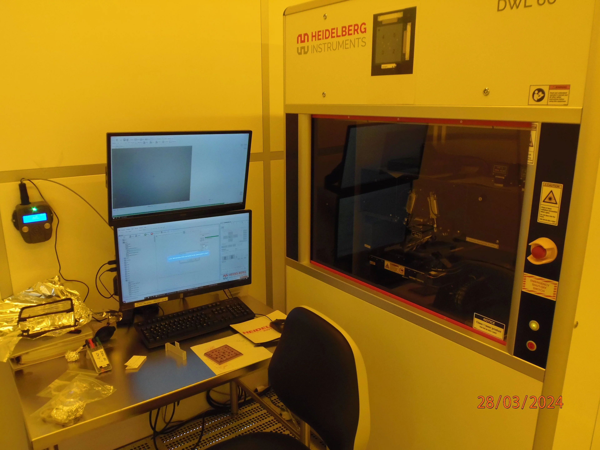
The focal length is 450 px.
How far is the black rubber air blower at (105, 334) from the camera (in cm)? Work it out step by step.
Edges: (114, 326), (100, 342)
Physical size ≈ 7.9 cm
Size in the image = sqrt((114 - 100)^2 + (342 - 326)^2) = 21 px
Distance = focal length * physical size / size in the image = 450 * 7.9 / 21 = 169.3 cm
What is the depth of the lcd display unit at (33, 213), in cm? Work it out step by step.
Edges: (24, 182), (24, 241)
Physical size ≈ 20.2 cm
Size in the image = 241 - 182 = 59 px
Distance = focal length * physical size / size in the image = 450 * 20.2 / 59 = 154.1 cm
